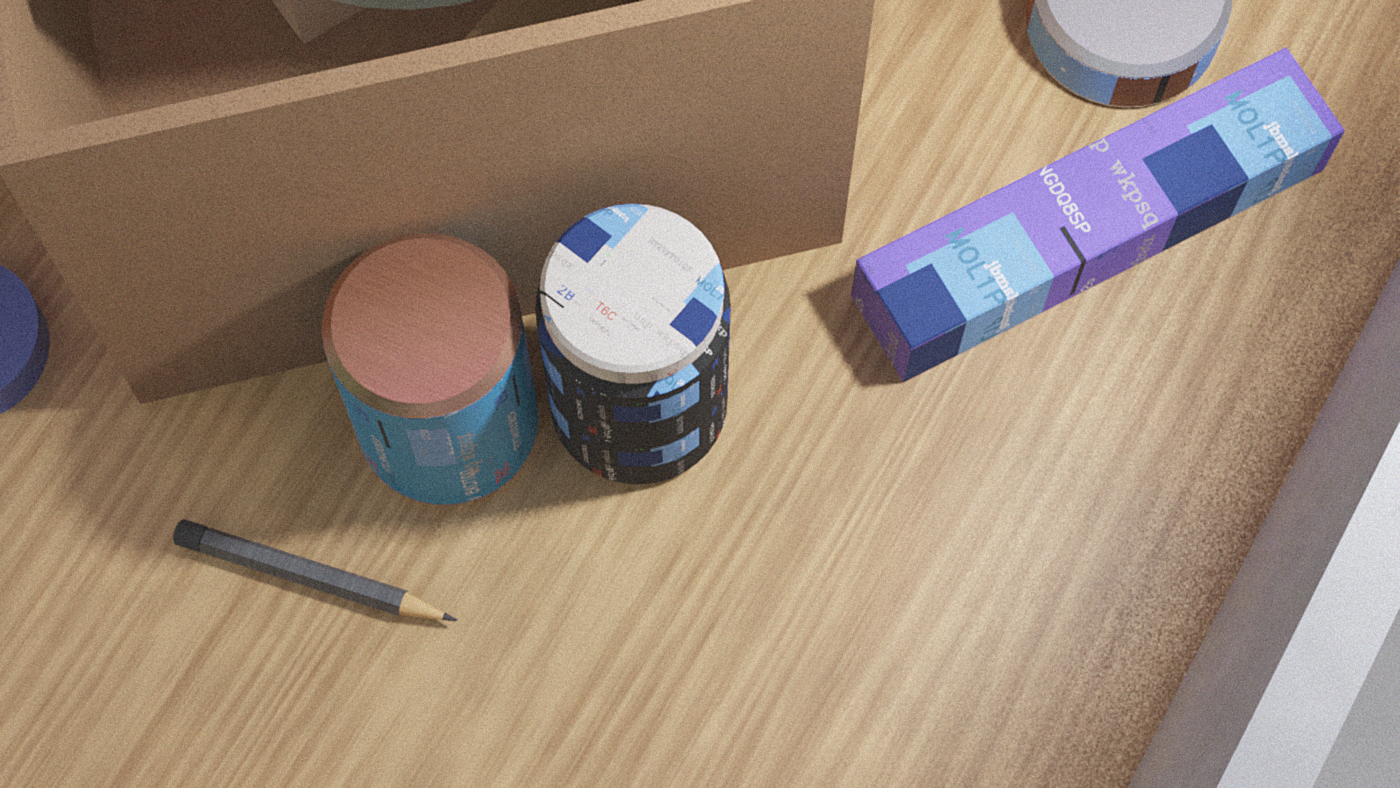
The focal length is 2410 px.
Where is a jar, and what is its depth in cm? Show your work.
Pixel: (635, 343)
Opposite edges: (540, 344), (729, 344)
Span in the image = 729 - 540 = 189 px
Real span ~ 7.0 cm
Depth = focal length * real span / span in the image = 2410 * 7.0 / 189 = 89.3 cm
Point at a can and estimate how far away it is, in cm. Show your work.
Pixel: (433, 367)
Opposite edges: (343, 399), (525, 338)
Span in the image = sqrt((525 - 343)**2 + (399 - 338)**2) = 192 px
Real span ~ 7.0 cm
Depth = focal length * real span / span in the image = 2410 * 7.0 / 192 = 87.9 cm
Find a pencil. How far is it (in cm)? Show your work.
Pixel: (303, 571)
Opposite edges: (174, 530), (456, 620)
Span in the image = sqrt((456 - 174)**2 + (620 - 530)**2) = 296 px
Real span ~ 11.9 cm
Depth = focal length * real span / span in the image = 2410 * 11.9 / 296 = 96.9 cm
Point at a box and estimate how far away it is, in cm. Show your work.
Pixel: (1094, 213)
Opposite edges: (870, 325), (1322, 99)
Span in the image = sqrt((1322 - 870)**2 + (325 - 99)**2) = 505 px
Real span ~ 21.1 cm
Depth = focal length * real span / span in the image = 2410 * 21.1 / 505 = 100.7 cm
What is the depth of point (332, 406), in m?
0.996
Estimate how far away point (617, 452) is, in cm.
94.3
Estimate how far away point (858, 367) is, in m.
1.002
